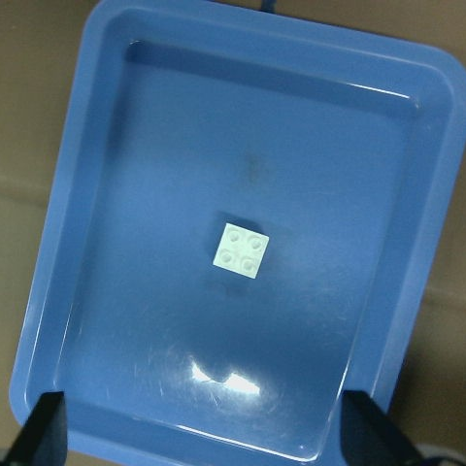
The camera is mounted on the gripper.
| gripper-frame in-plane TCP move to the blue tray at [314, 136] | right by 0.091 m, up by 0.110 m |
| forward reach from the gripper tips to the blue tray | 0.184 m |
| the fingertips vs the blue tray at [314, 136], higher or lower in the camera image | lower |
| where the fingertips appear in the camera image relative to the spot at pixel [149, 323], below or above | below |
